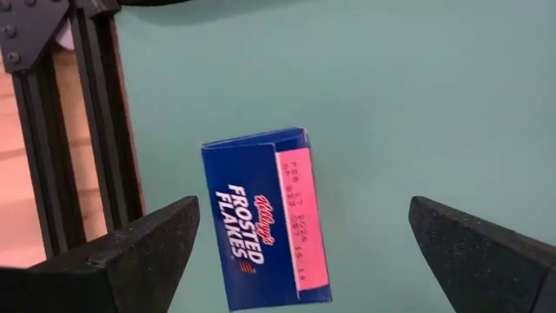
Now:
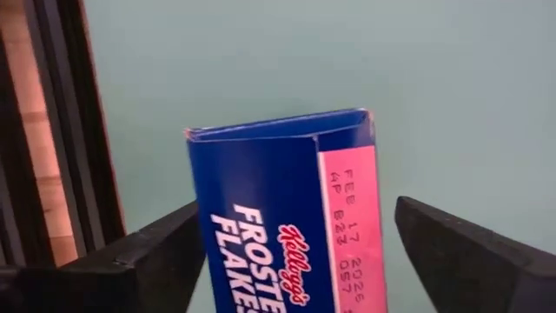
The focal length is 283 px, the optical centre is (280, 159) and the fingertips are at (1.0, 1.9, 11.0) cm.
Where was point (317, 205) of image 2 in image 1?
[276, 183]
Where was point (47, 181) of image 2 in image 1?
[87, 193]
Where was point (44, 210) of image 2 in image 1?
[83, 217]
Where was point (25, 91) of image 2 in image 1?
[72, 124]
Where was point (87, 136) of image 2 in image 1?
[120, 155]
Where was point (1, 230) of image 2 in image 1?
[50, 233]
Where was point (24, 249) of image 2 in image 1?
[68, 248]
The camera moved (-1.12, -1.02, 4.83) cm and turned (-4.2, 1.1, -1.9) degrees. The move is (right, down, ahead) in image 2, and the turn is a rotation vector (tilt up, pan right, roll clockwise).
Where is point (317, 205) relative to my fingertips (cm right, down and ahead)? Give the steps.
Match in image 1: (276, 183)
Lens distortion: small
Corrected for the turn = (276, 183) rotated by (4.2, -1.1, 1.9) degrees = (270, 162)
Shift in x = 270 - 317 = -47 px
Pixels from centre = 270 - 280 = -10 px
Depth = (focal length * move right - pixels from centre * move ahead) / shift = (283 * (-1.12) - (-10) * 4.83) / (-47) = (-316.96 - (-48.3)) / (-47) = -268.66 / (-47) = 5.7 cm
Right of the camera = (x - centre x) * depth / focal length = (317 - 280) * 5.7 / 283 = 0.7 cm
Down from the camera = (y - centre y) * depth / focal length = (205 - 159) * 5.7 / 283 = 0.9 cm
From the fingertips = (right, down, depth) - fingertips = (0.7, 0.9, 5.7) - (1.0, 1.9, 11.0) = (-0.3, -1.0, -5.3) cm
If I closed now, would that point be between the fingertips? no
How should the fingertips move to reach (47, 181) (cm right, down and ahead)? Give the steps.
Match in image 1: (87, 193)
Lens distortion: small
Corrected for the turn = (87, 193) rotated by (4.2, -1.1, 1.9) degrees = (79, 166)
Shift in x = 79 - 47 = 32 px
Pixels from centre = 79 - 280 = -201 px
Depth = (focal length * move right - pixels from centre * move ahead) / shift = (283 * (-1.12) - (-201) * 4.83) / 32 = (-316.96 - (-970.83)) / 32 = 653.87 / 32 = 20.4 cm
Right of the camera ~ -17.1 cm
Down from the camera ~ 1.6 cm
From the fingertips = (right, down, depth) - fingertips = (-17.1, 1.6, 20.4) - (1.0, 1.9, 11.0) = (-18.1, -0.3, 9.4) cm
If I closed now, would that point be between the fingertips? no
